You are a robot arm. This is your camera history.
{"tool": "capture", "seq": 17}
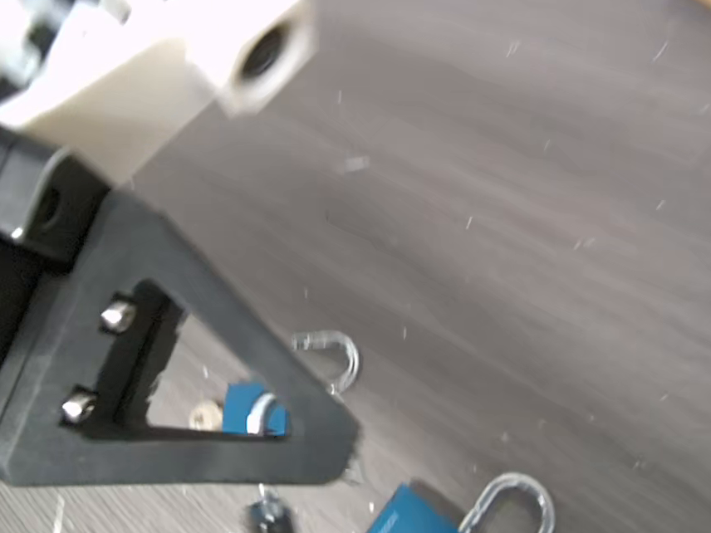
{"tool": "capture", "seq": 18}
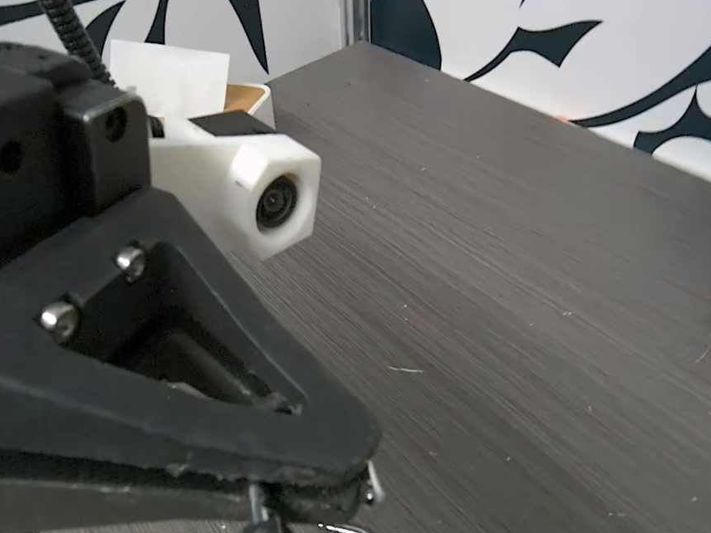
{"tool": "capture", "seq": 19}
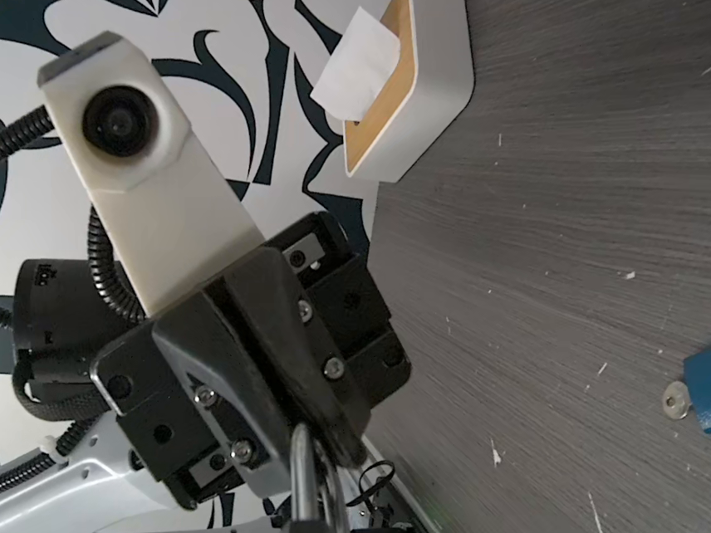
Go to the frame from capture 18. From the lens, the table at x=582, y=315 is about 40.4 cm away.
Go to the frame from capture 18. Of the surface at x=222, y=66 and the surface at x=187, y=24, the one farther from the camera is the surface at x=187, y=24.
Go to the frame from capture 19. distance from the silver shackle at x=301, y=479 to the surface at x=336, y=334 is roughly 10.2 cm
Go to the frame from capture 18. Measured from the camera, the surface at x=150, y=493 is 10.1 cm away.
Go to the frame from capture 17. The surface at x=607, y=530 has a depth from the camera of 23.6 cm.
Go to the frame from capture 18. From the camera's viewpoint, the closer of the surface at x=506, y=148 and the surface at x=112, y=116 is the surface at x=112, y=116.
